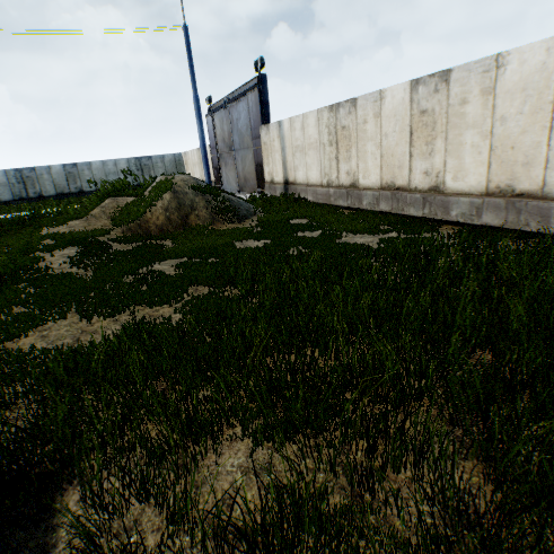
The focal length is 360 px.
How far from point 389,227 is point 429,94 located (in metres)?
3.51

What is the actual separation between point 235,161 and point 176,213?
13.6m

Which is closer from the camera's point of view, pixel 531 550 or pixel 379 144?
pixel 531 550

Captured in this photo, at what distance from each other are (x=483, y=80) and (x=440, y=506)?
8928 millimetres

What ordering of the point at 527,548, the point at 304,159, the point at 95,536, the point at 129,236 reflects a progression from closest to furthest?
the point at 527,548 → the point at 95,536 → the point at 129,236 → the point at 304,159

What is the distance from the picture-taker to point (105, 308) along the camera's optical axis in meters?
5.98

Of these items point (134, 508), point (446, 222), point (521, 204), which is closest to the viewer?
point (134, 508)

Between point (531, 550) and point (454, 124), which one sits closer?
point (531, 550)

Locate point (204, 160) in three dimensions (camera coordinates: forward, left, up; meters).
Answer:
(17.01, 3.43, 5.49)

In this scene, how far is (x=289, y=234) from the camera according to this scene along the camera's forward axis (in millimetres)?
10510

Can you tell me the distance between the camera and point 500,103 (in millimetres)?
7906

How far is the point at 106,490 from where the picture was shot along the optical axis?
243 cm

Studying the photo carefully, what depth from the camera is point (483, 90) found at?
26.8 feet

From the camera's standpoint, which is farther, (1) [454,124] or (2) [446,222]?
(2) [446,222]

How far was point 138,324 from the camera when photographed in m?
4.97

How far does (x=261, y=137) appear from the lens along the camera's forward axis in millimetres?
19566

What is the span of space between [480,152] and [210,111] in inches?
939

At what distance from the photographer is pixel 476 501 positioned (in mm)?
2381

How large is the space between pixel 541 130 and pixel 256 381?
7758 millimetres

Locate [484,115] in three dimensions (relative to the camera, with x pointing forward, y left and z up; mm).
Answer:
(8273, -4672, 3639)

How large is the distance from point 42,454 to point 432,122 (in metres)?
10.5

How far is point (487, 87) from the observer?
807 centimetres

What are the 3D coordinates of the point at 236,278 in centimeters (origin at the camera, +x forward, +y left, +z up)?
(660, 75, -2)
